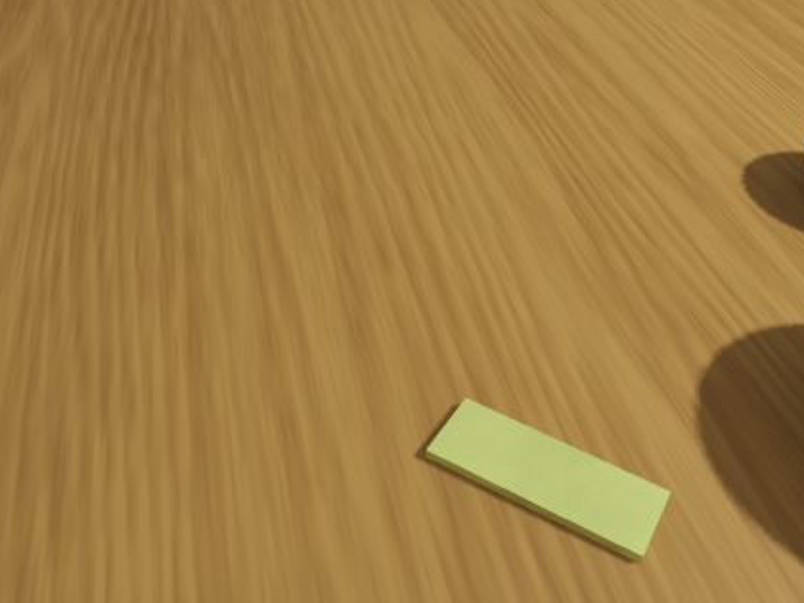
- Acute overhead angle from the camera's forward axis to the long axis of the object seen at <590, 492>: 59 deg
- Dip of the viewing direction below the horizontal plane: 41 deg
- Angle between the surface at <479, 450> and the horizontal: 0 deg
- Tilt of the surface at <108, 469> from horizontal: 0 deg
